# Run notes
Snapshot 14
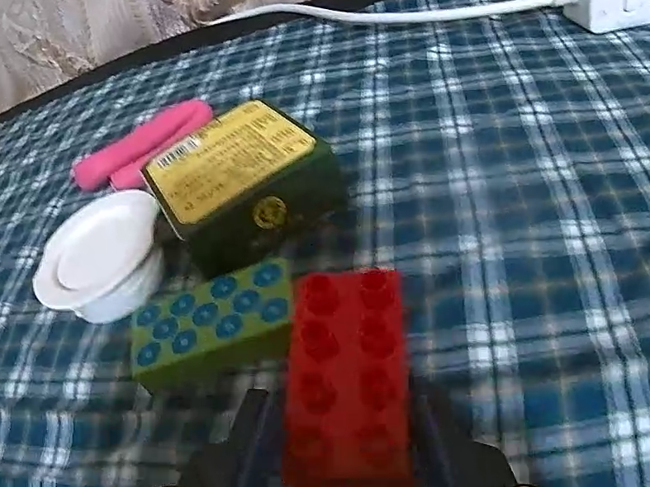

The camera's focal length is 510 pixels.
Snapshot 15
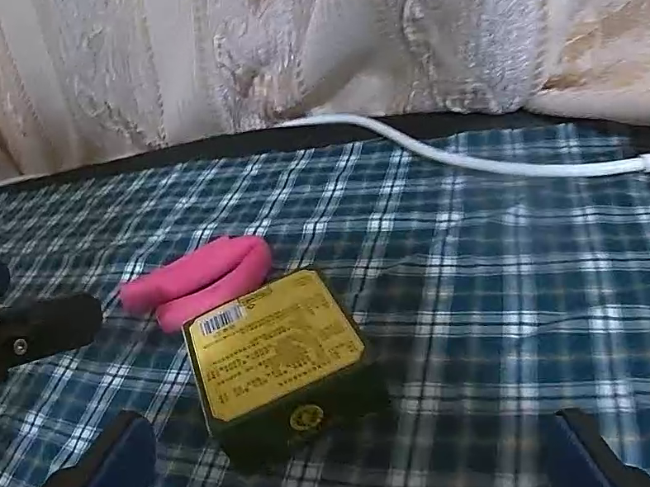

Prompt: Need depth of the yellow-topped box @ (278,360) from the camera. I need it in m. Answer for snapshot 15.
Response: 0.180 m

